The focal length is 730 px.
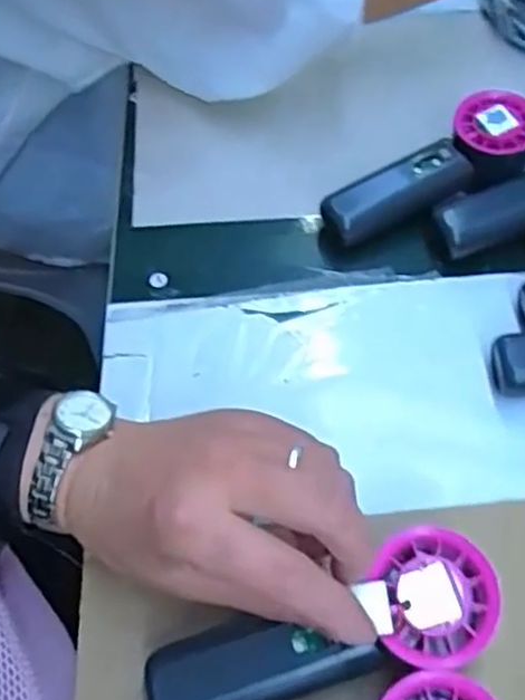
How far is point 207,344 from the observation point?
449 millimetres

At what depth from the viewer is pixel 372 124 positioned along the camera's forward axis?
58.2 centimetres

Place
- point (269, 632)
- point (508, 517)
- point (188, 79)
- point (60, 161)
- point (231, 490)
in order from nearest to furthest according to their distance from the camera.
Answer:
point (231, 490) → point (269, 632) → point (508, 517) → point (188, 79) → point (60, 161)

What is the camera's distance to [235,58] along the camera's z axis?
0.483 m

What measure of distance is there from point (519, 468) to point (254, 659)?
0.580ft

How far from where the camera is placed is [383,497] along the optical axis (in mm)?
401

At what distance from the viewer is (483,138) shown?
460 mm

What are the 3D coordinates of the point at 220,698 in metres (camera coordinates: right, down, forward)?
(-0.017, 0.147, 0.328)

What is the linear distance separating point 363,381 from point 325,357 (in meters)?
0.027

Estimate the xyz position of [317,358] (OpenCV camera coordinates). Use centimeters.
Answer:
(3.4, 0.5, 44.6)

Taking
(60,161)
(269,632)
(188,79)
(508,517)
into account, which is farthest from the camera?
(60,161)

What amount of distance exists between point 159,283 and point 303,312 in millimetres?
95

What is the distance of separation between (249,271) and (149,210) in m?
0.144

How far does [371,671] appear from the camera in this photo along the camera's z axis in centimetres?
33.4

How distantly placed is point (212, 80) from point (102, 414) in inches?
10.55

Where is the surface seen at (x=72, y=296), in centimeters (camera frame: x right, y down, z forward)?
(-22.6, -6.5, 87.9)

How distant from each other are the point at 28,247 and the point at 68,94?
0.700 ft

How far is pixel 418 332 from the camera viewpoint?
44.9cm

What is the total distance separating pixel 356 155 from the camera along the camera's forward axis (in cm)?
58.7

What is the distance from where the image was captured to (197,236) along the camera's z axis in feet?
1.613

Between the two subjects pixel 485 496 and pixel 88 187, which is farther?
pixel 88 187

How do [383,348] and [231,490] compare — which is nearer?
[231,490]
